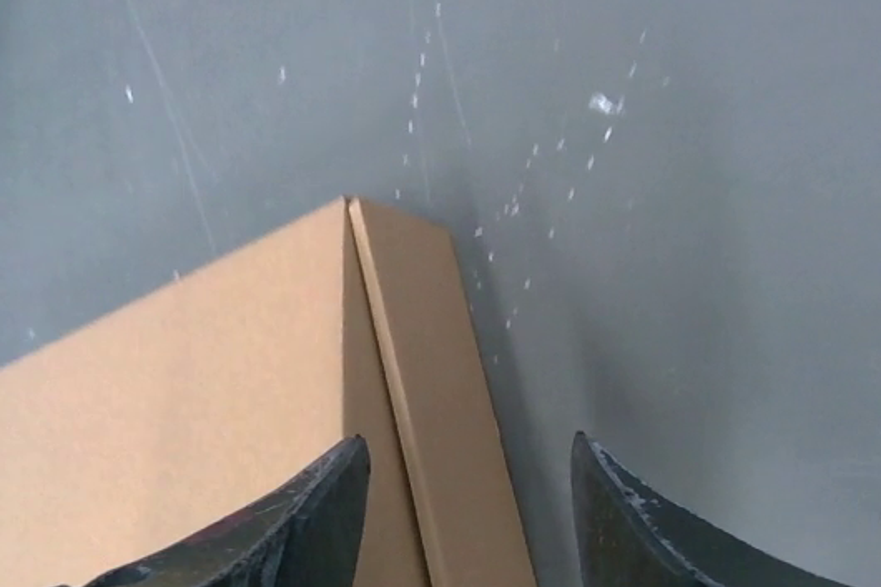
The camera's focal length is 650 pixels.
Q1. How much do the fingers need to go left or right to get in line with the box located at (165,414)? Give it in metres. No need to be exact.
A1. Something like 0.11 meters left.

Q2. find the forward offset of the box located at (165,414) from the fingertips along the gripper's axis
Give it in metres. No need to be exact.
A2. Around 0.05 meters forward.

